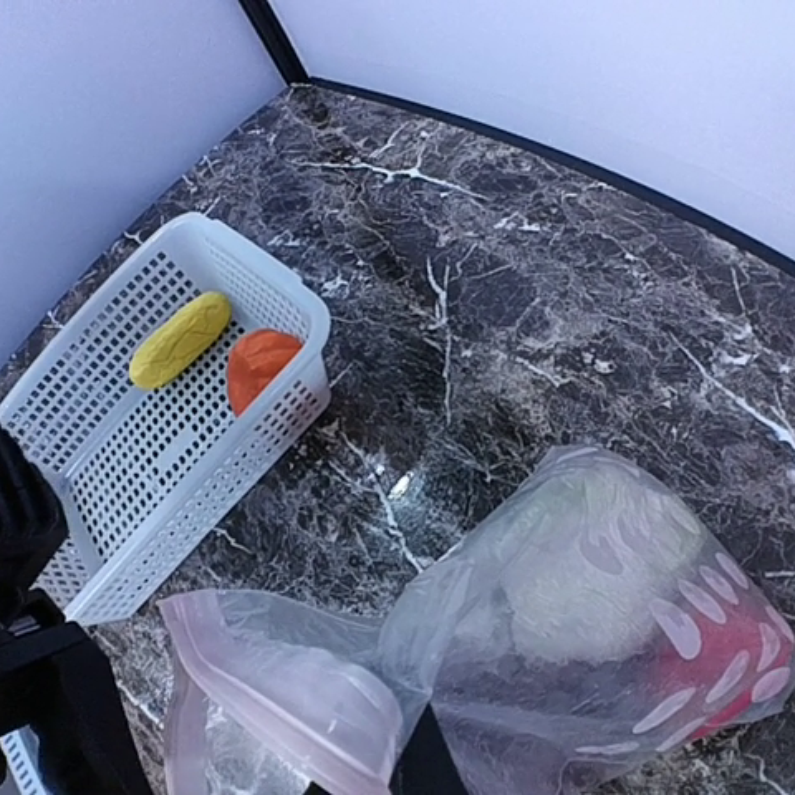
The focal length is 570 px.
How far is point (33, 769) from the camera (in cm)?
39.3
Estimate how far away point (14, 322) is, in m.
0.73
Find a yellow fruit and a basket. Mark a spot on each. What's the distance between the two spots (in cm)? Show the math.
Yellow fruit: at (192, 330), depth ≈ 51.5 cm
Basket: at (148, 467), depth ≈ 50.4 cm
Offset in the image plane ≈ 13.7 cm
Depth offset = 51.5 − 50.4 = 1.1 cm
Straight-line distance = √(offset in the image plane² + depth offset²) = √(13.7² + 1.1²) = 13.7 cm
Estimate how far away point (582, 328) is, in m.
0.43
